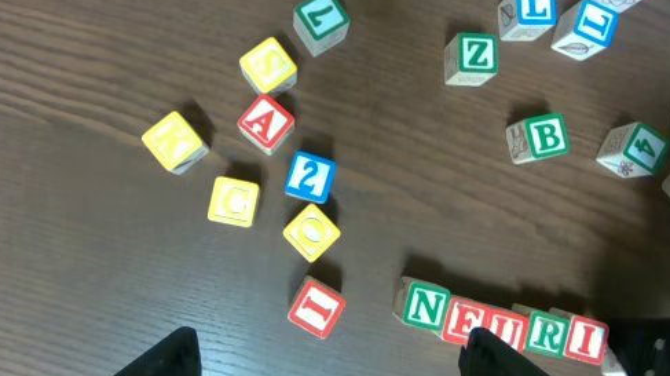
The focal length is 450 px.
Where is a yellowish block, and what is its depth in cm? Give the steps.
Pixel: (267, 66)
Opposite edges: (251, 83), (288, 55)
Span in pixels = √((288 - 251)² + (83 - 55)²) = 46 px
Actual span ≈ 3.3 cm
Depth = focal length · actual span / span in pixels = 450 · 3.3 / 46 = 32.3 cm
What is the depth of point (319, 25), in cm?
31.4
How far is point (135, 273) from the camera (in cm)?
32.3
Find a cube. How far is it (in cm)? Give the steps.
Pixel: (589, 22)
Opposite edges: (561, 20), (610, 42)
Span in pixels = √((610 - 561)² + (42 - 20)²) = 54 px
Actual span ≈ 3.9 cm
Depth = focal length · actual span / span in pixels = 450 · 3.9 / 54 = 32.5 cm
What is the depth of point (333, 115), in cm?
34.2
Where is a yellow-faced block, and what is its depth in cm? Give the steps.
Pixel: (311, 232)
Opposite edges: (297, 218), (327, 248)
Span in pixels = √((327 - 297)² + (248 - 218)²) = 42 px
Actual span ≈ 2.9 cm
Depth = focal length · actual span / span in pixels = 450 · 2.9 / 42 = 31.1 cm
